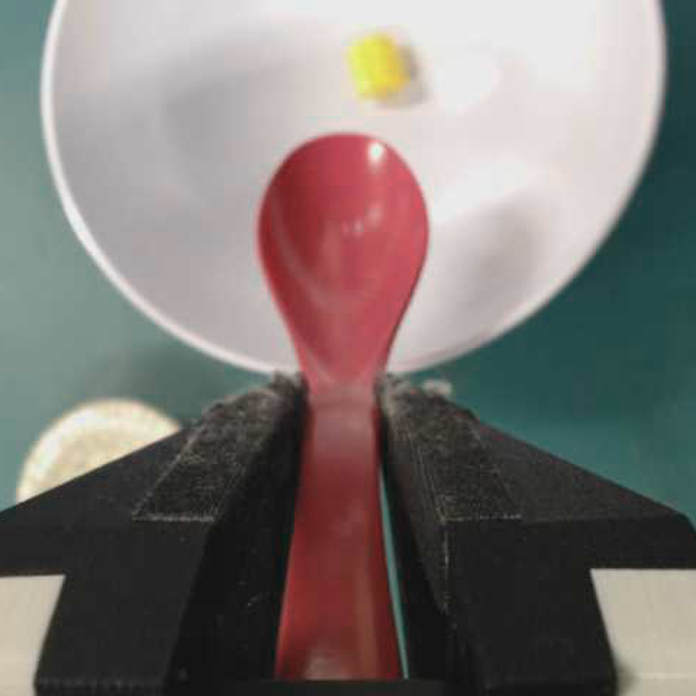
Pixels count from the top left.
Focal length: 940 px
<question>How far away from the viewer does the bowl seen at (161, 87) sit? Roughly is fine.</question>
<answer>Seen from the camera, the bowl seen at (161, 87) lies at a depth of 27 cm.</answer>
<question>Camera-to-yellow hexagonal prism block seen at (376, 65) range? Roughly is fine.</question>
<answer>The yellow hexagonal prism block seen at (376, 65) sits 27 cm from the camera.</answer>
